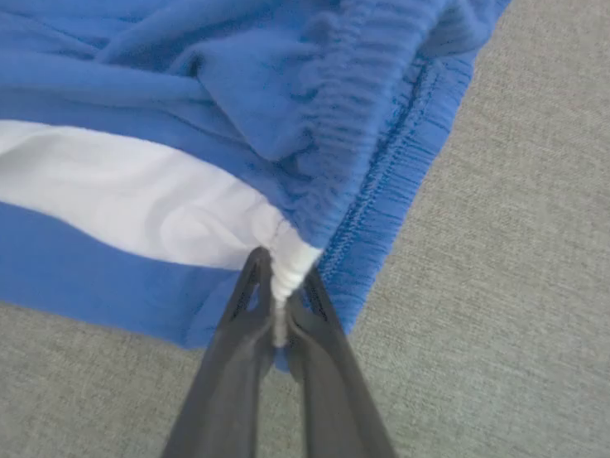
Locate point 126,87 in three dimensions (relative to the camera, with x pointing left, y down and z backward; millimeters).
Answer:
(51, -40, -111)

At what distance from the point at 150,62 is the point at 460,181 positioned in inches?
4.34

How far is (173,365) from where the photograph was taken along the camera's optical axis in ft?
0.40

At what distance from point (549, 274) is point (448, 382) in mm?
49

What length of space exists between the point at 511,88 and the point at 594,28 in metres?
0.05

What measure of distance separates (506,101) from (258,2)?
3.84 inches

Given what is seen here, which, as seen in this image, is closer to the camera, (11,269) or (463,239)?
(11,269)

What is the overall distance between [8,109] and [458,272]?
146 mm

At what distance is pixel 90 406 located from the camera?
11.8cm

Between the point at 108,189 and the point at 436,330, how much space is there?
109 mm

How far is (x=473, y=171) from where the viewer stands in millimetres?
148

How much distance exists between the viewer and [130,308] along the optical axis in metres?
0.12

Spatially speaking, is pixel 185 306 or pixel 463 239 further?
pixel 463 239

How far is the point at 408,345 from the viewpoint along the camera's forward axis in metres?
0.13

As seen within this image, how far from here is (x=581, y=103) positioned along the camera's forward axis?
16.1 centimetres

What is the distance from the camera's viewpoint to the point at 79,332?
4.81 inches

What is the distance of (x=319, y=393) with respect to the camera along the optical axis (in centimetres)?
6.8

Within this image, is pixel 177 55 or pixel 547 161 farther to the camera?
pixel 547 161

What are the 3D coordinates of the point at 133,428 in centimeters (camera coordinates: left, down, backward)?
(5.1, 6.0, -11.8)

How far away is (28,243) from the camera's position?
11.5cm

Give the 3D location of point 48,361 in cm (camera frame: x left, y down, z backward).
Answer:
(7.9, 4.1, -12.0)
